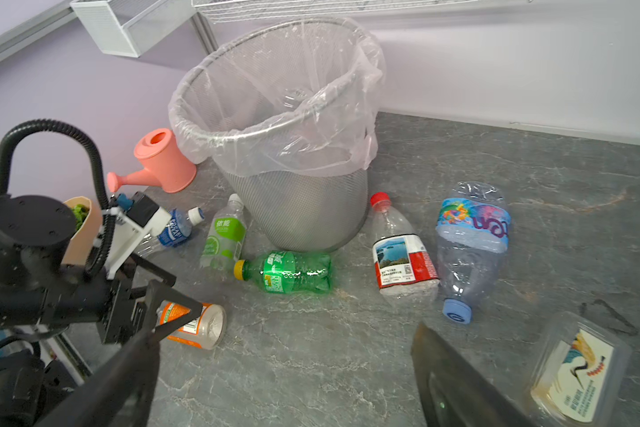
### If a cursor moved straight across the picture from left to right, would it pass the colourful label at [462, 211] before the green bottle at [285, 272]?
No.

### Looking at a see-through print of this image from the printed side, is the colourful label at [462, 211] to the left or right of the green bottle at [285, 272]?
Right.

